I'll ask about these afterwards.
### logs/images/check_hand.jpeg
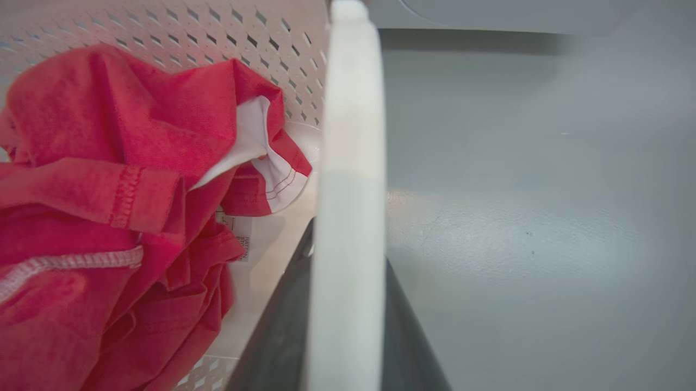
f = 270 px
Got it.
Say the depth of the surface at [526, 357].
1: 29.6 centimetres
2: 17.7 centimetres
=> 2
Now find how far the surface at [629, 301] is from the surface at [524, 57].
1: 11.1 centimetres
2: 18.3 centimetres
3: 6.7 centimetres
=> 2
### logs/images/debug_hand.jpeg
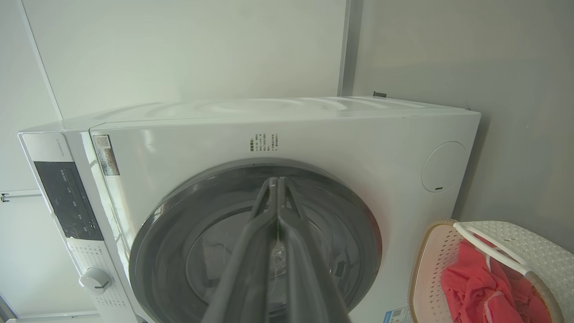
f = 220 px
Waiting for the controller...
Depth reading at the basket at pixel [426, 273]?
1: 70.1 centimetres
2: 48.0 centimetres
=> 2
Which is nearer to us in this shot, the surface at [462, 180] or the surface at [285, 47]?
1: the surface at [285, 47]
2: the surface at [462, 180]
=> 2
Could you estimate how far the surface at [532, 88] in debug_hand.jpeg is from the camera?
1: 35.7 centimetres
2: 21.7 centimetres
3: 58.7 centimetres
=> 1
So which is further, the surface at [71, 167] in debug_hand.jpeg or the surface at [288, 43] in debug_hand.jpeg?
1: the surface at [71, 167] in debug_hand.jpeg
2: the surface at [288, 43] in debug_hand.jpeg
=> 2
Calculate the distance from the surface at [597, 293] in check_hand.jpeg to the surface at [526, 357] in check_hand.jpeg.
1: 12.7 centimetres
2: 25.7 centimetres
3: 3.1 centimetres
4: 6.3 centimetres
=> 4
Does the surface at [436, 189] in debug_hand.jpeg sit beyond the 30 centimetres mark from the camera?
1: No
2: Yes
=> 2
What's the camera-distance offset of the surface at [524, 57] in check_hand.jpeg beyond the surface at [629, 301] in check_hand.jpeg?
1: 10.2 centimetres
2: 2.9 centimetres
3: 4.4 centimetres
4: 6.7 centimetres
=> 2
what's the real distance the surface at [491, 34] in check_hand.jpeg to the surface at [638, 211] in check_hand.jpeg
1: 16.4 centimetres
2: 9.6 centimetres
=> 1
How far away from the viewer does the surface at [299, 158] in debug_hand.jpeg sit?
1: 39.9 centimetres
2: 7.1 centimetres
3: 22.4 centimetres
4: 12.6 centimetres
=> 1
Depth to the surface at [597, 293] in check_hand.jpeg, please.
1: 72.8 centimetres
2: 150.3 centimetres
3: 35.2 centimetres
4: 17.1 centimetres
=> 4
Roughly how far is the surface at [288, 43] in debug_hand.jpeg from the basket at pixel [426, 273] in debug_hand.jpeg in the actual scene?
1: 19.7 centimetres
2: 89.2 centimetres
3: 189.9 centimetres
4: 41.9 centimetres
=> 2
